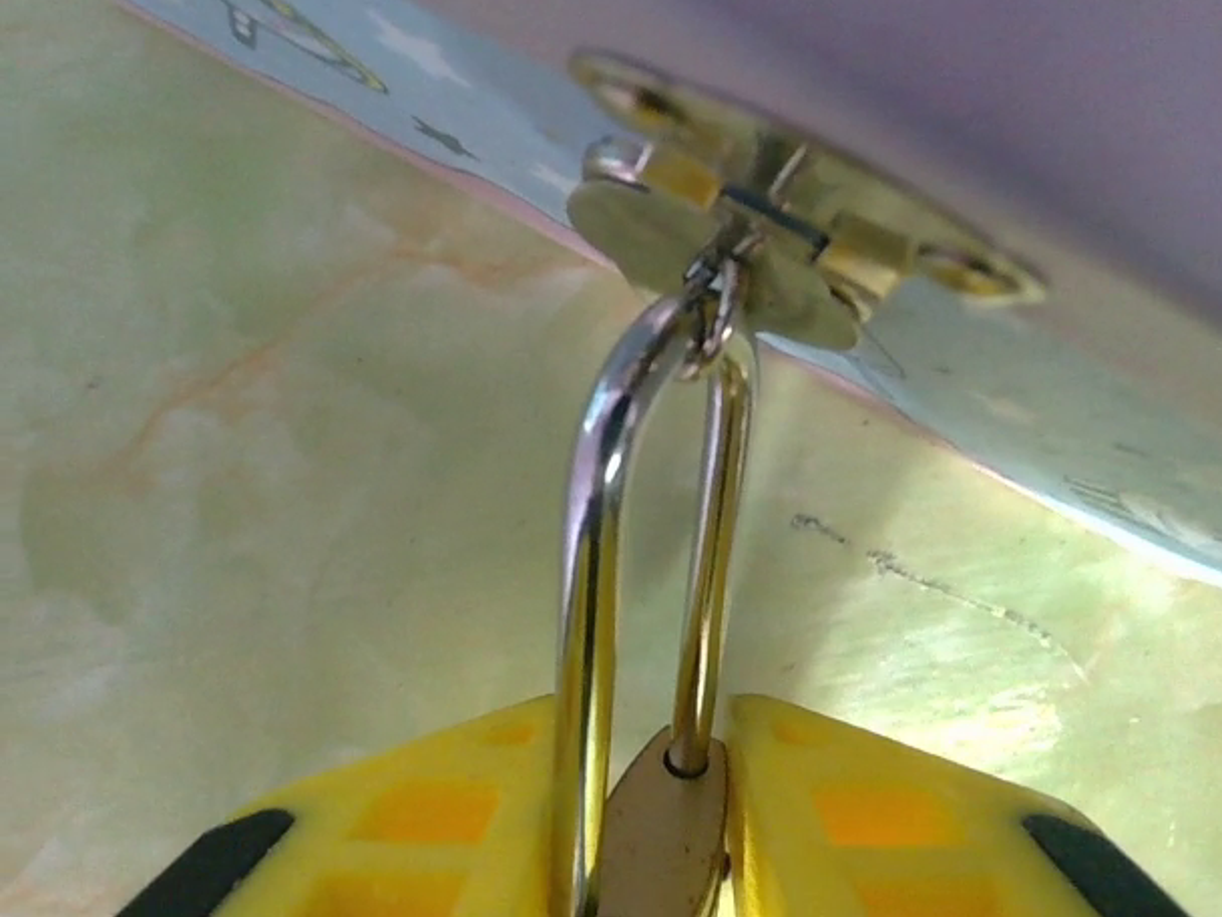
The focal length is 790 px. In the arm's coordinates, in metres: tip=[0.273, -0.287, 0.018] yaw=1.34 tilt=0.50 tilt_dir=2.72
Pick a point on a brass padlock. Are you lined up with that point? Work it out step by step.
Brass padlock: pixel (674, 831)
Going straight down, the gripper lands at: (652, 684)
Offset right in the image ≈ 0.000 m
Offset up in the image ≈ -0.008 m
Image right, in the arm's axes = (cos(yaw), sin(yaw)) = (cos(1.34), sin(1.34)) = (0.229, 0.973)
Image up, in the arm's axes = (-sin(yaw), cos(yaw)) = (-0.973, 0.229)
Move = offset right × image right + offset up × image up = 0.000 × (0.229, 0.973) + (-0.008) × (-0.973, 0.229) = (0.008, -0.002) m
Target = tip + move = (0.273, -0.287) + (0.008, -0.002) = (0.281, -0.289) m
Length of the move = √(0.008² + (-0.002)²) = 0.008 m
Lined up (within 0.02 m)? 0.008 < 0.02, so yes
